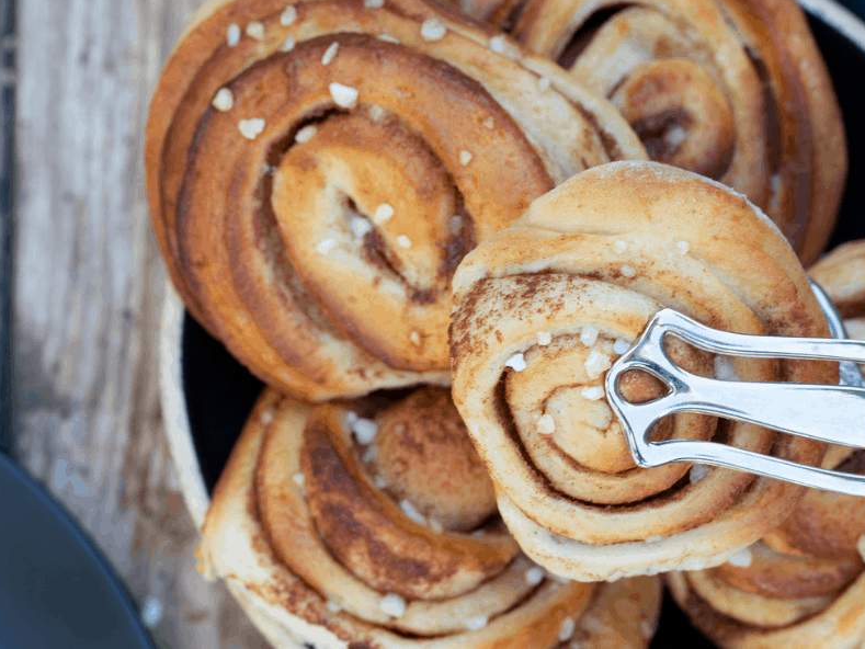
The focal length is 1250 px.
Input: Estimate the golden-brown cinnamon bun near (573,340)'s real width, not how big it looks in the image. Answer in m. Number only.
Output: 0.087
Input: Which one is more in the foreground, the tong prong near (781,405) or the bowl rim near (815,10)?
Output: tong prong
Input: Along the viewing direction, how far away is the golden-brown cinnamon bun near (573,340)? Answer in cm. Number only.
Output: 25.8
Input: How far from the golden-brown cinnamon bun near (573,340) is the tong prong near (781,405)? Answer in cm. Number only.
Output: 4.7
